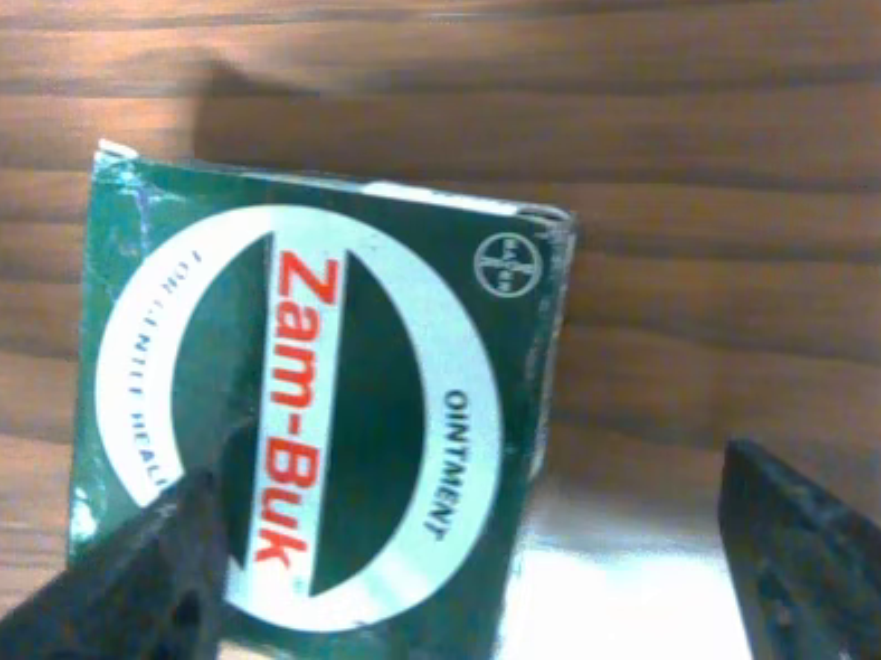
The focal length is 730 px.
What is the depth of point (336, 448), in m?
0.085
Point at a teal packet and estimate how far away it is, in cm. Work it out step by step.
Pixel: (320, 321)
Opposite edges: (78, 384), (541, 449)
Span in pixels = √((541 - 78)² + (449 - 384)²) = 468 px
Physical span ≈ 5.9 cm
Distance from the camera = focal length · physical span / span in pixels = 730 · 5.9 / 468 = 9.2 cm
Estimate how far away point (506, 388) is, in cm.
8.0
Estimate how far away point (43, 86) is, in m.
0.122
